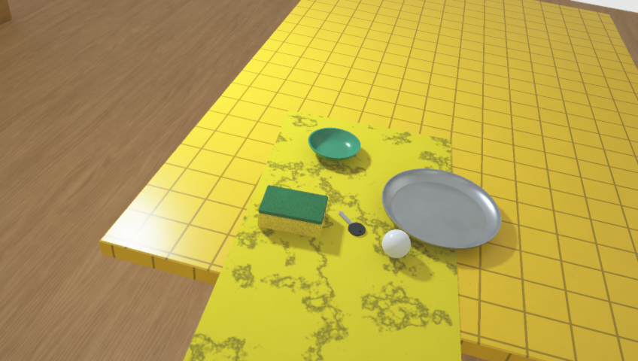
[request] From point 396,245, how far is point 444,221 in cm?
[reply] 12.9
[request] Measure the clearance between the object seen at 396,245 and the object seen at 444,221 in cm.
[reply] 1.2
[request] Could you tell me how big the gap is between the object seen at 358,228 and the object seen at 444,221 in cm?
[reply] 3.9
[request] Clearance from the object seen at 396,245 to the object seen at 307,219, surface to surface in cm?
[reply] 8.8
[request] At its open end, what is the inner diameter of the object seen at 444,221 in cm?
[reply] 18.3
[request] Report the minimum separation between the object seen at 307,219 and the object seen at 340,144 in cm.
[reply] 11.4
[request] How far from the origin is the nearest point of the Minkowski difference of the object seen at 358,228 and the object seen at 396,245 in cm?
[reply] 3.6
